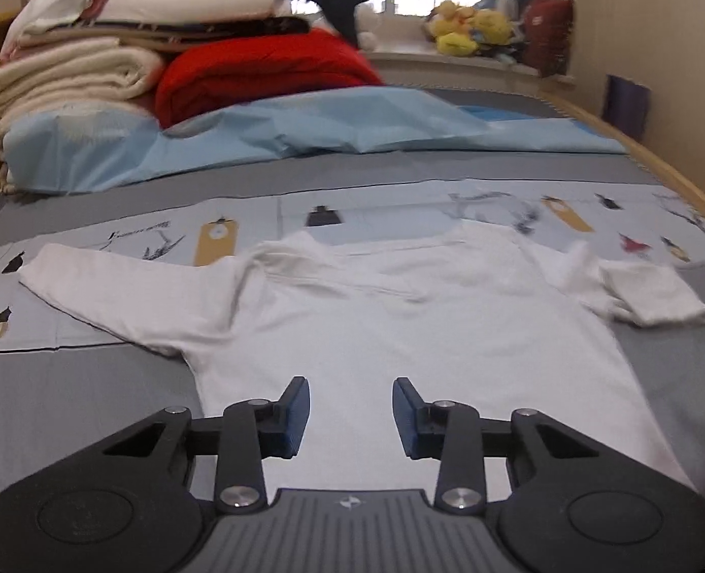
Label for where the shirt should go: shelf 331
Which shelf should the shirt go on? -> The shirt should go on shelf 331.
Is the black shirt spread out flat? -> Yes, but it's white.
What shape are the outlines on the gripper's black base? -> Oval
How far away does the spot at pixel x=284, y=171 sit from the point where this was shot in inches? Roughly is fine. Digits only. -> 29
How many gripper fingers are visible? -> There are two gripper fingers.
